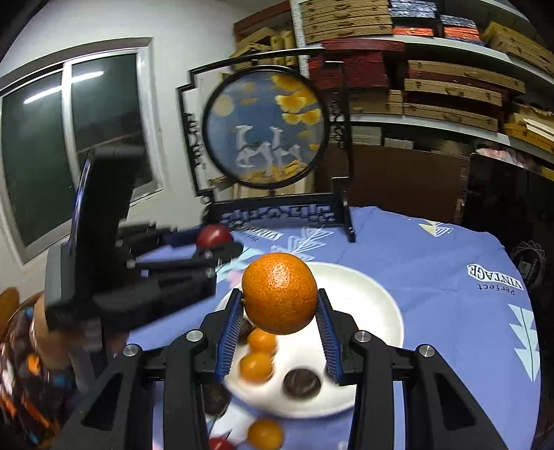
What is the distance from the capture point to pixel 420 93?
772 mm

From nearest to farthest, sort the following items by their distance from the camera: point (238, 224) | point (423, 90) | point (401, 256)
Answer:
1. point (401, 256)
2. point (238, 224)
3. point (423, 90)

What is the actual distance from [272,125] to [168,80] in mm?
1179

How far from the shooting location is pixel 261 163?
20.23 inches

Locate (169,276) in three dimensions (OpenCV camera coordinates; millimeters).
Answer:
(-68, 32, 125)

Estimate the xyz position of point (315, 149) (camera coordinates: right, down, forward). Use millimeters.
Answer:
(88, -174, 485)

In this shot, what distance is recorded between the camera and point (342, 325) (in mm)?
85

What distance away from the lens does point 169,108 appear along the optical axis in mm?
1164

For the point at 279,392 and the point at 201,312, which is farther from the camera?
the point at 201,312

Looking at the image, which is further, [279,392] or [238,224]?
[238,224]

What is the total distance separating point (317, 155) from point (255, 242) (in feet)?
0.828

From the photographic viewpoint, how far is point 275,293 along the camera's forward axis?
10.9cm

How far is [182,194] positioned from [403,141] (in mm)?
1402

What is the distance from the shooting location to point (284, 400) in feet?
0.602

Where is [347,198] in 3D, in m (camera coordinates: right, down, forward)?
(0.168, -0.064, 0.512)

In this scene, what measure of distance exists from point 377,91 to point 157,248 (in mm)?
1180

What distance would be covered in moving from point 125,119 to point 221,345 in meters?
1.564

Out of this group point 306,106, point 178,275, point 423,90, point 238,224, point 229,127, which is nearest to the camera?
point 178,275

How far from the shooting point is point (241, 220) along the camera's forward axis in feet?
1.913

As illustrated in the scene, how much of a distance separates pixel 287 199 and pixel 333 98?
10.77 inches

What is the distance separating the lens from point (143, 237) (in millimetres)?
170

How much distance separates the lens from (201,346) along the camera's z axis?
2.79 inches

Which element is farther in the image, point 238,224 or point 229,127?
point 238,224
